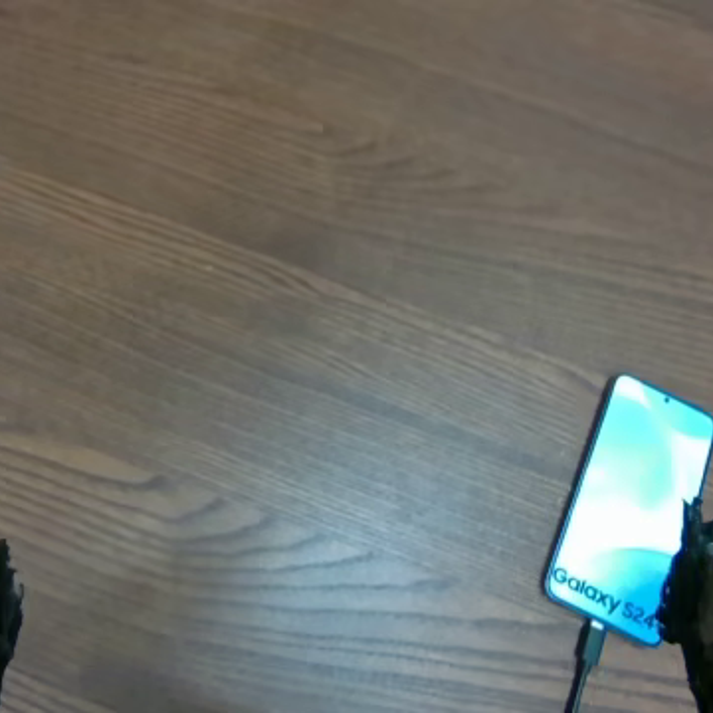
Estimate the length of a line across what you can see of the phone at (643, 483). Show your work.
True size ~ 15.3 cm
Edges: (598, 620), (672, 396)
Apparent size = sqrt((672 - 598)**2 + (620 - 396)**2) = 236 px
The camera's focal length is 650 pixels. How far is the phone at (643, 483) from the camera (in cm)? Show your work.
Depth = focal length * true size / apparent size = 650 * 15.3 / 236 = 42.1 cm
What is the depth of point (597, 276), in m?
0.463
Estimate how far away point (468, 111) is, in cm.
50.3
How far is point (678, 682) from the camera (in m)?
0.372
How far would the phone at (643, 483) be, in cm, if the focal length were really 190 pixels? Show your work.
Depth = focal length * true size / apparent size = 190 * 15.3 / 236 = 12.3 cm
